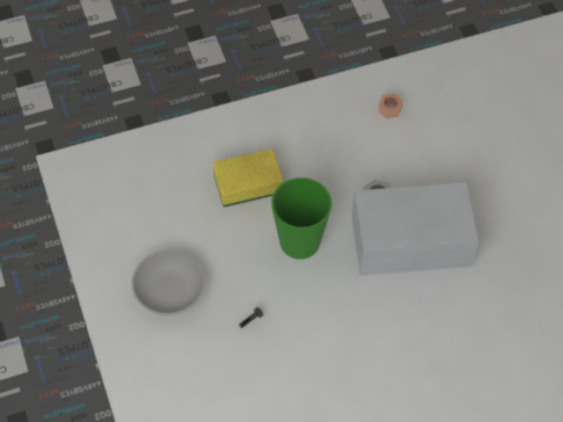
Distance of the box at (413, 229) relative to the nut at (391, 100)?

0.27 m

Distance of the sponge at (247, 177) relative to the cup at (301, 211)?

0.09 m

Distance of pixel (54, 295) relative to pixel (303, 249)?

1.04 m

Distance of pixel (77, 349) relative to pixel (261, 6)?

0.97 m

